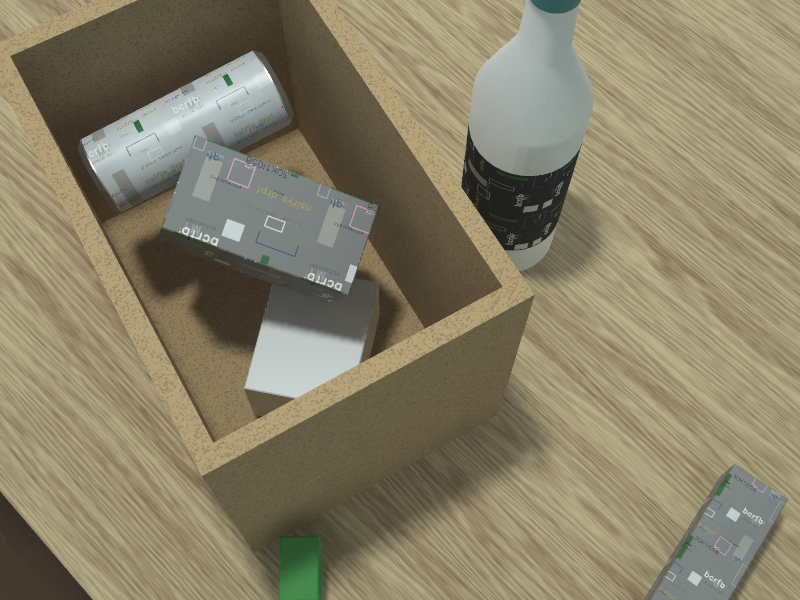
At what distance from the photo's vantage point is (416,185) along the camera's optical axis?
63.7cm

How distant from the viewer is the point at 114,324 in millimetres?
806

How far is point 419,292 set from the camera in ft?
2.501

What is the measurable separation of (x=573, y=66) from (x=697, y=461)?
310 millimetres

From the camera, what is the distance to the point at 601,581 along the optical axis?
733 millimetres

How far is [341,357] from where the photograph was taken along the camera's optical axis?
2.388 ft

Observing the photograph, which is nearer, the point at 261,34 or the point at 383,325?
the point at 261,34

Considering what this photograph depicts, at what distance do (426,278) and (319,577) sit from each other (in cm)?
21.1

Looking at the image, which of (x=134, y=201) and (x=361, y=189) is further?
(x=361, y=189)

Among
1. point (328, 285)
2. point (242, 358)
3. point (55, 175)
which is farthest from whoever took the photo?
point (242, 358)

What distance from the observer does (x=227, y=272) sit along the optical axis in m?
0.820

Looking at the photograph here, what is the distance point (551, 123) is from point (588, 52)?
29.2 centimetres

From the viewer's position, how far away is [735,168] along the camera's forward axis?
863 mm

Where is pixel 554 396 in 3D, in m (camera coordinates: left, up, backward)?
(-0.114, -0.071, -0.785)

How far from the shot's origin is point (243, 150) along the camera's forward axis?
0.856 meters

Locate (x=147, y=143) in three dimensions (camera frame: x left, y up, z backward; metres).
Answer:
(0.159, 0.099, -0.673)

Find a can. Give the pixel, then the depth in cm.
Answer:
[173,124], 67.5 cm

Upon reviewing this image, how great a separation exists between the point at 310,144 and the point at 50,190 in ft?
0.691
